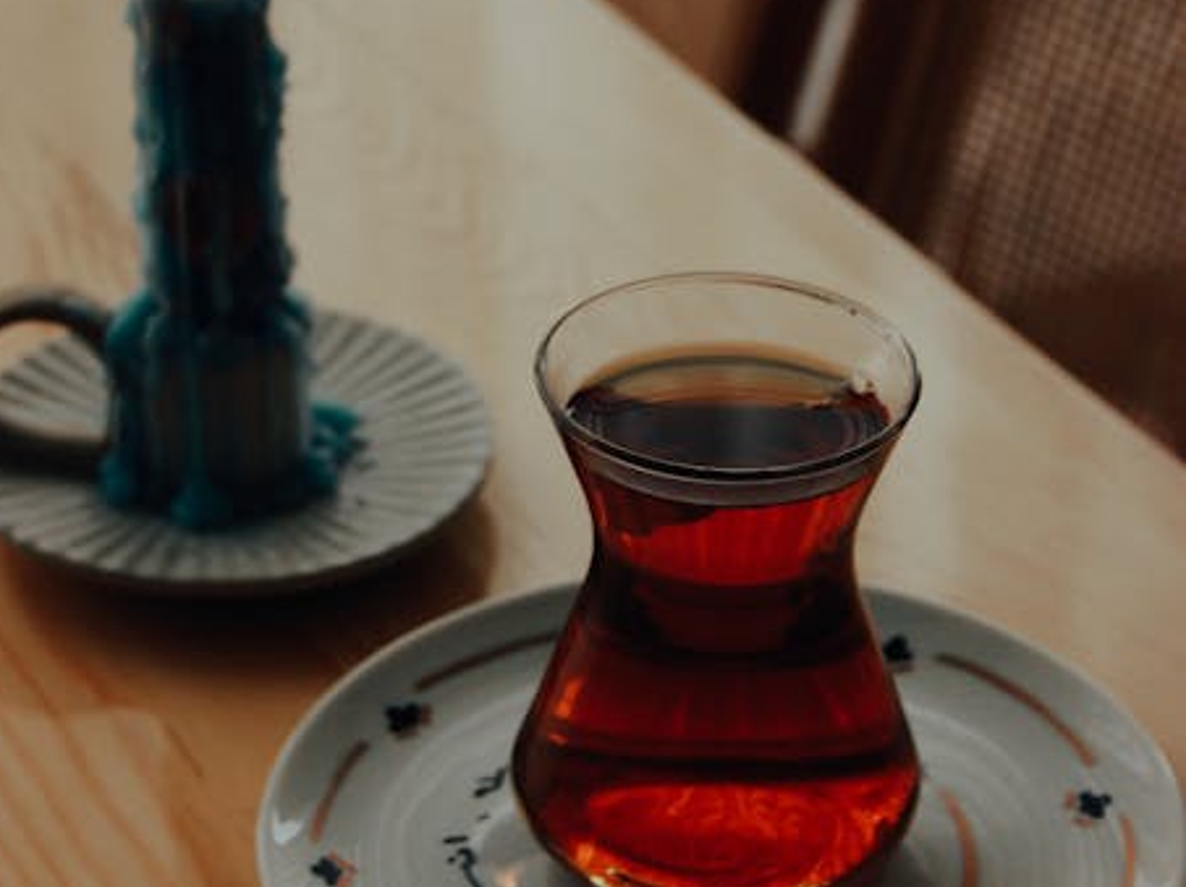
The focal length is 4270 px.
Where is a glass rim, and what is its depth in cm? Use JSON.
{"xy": [731, 472], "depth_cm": 67.6}
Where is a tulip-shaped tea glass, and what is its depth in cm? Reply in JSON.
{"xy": [718, 600], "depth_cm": 69.1}
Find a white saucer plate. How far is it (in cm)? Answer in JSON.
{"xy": [268, 550], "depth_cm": 79.3}
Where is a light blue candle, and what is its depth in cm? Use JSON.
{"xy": [210, 257], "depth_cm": 79.7}
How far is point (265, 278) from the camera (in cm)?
80.2
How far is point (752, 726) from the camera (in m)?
0.690
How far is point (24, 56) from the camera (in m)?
0.997
